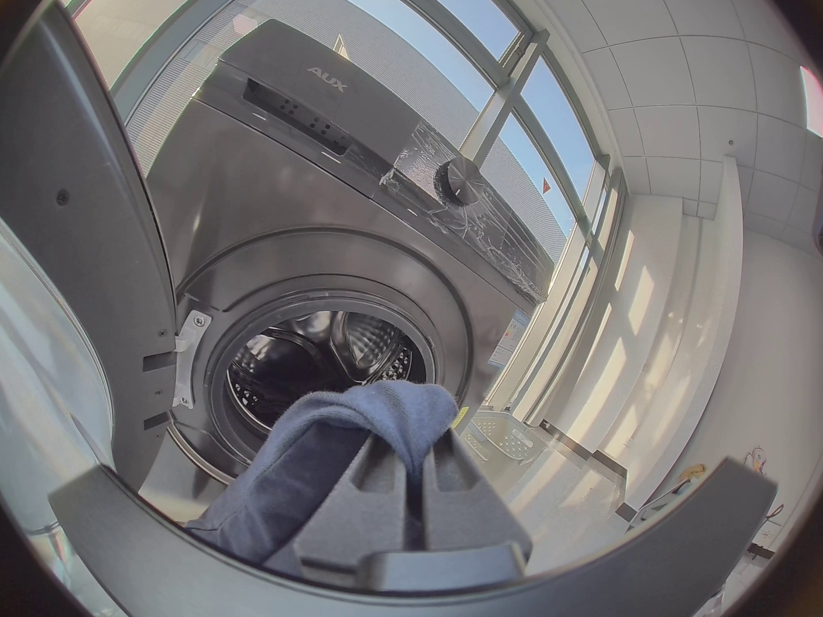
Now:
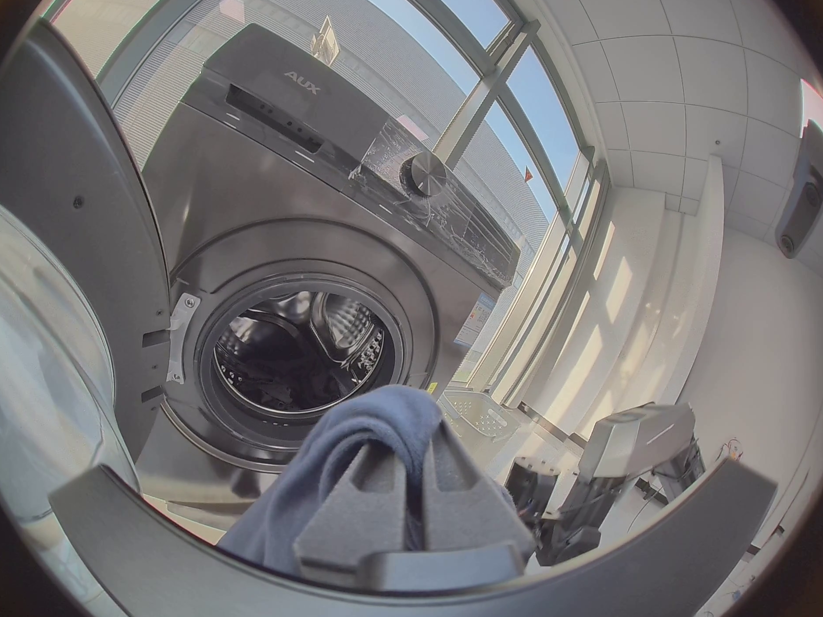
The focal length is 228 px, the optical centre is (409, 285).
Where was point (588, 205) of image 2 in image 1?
[606, 215]
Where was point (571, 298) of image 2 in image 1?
[593, 311]
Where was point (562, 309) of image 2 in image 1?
[584, 322]
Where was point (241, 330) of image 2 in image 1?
[257, 347]
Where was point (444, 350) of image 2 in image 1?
[477, 372]
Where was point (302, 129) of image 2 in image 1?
[327, 128]
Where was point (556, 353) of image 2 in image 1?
[578, 368]
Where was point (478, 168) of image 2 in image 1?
[494, 183]
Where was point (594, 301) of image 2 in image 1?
[616, 313]
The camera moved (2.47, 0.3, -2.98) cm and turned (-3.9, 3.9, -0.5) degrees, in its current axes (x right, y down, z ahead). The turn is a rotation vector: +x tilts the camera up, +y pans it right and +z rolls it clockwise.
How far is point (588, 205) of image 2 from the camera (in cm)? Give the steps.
Same point in image 1: (606, 215)
Lens distortion: too large to triangulate
Estimated depth ≈ 199.2 cm
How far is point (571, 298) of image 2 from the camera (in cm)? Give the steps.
Same point in image 1: (593, 311)
Lens distortion: too large to triangulate
Estimated depth ≈ 207.3 cm
